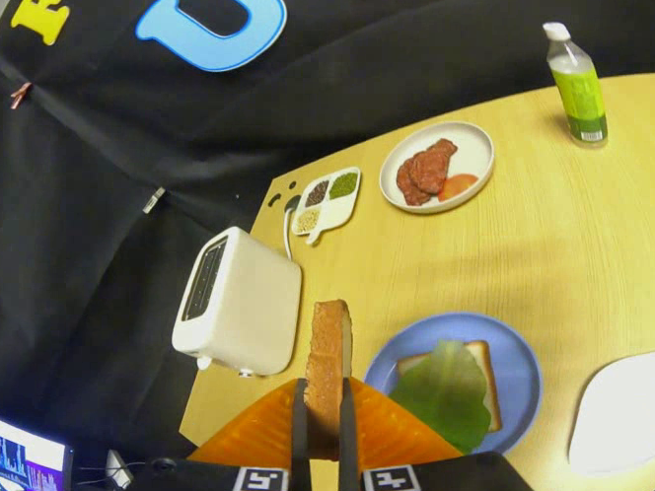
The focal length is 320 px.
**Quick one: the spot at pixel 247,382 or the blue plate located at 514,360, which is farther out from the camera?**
the spot at pixel 247,382

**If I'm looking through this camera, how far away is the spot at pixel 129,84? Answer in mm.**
629 millimetres

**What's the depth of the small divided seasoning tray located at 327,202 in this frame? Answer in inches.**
25.1 inches

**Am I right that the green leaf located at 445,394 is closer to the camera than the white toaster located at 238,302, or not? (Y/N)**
Y

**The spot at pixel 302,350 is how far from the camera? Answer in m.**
0.480 metres

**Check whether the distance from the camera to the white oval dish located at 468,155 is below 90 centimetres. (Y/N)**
Y

